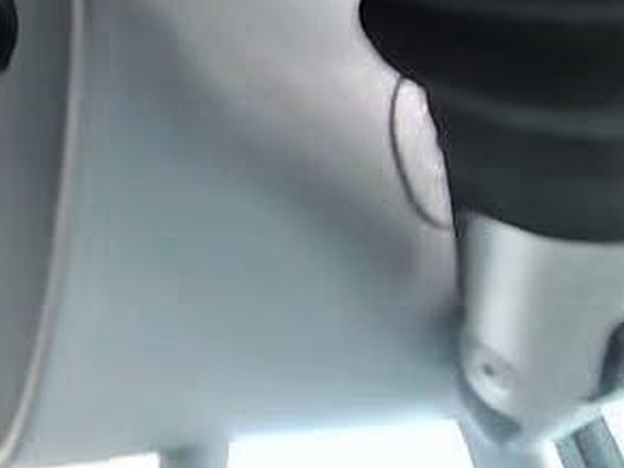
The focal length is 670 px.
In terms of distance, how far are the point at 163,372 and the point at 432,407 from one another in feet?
0.16

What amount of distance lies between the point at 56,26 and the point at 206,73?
6.3cm

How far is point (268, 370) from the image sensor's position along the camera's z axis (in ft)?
0.31

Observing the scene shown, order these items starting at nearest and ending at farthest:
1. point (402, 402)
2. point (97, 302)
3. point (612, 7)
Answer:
1. point (612, 7)
2. point (97, 302)
3. point (402, 402)

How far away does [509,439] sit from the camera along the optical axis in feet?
0.36

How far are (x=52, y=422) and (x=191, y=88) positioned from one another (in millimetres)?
48

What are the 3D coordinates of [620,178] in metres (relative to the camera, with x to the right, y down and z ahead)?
(0.028, -0.005, 0.067)

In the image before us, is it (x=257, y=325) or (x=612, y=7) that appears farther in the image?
(x=257, y=325)

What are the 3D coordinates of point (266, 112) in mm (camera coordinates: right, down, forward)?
(-6, -16, 89)

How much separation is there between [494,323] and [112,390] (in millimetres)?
50

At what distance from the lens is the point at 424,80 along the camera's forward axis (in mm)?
67

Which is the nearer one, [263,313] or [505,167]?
[505,167]

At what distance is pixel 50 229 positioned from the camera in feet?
0.47

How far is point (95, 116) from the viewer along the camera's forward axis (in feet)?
0.26

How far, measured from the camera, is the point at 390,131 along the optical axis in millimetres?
99

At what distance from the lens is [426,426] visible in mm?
118

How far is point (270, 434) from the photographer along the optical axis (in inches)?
4.02

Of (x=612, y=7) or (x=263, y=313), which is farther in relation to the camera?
(x=263, y=313)

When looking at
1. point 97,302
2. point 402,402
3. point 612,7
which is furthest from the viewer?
point 402,402

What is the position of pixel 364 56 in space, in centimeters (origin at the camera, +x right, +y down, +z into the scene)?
(0.7, -2.6, 10.0)

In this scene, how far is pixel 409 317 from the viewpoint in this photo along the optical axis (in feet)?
0.34

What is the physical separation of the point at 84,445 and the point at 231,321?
2.7 cm
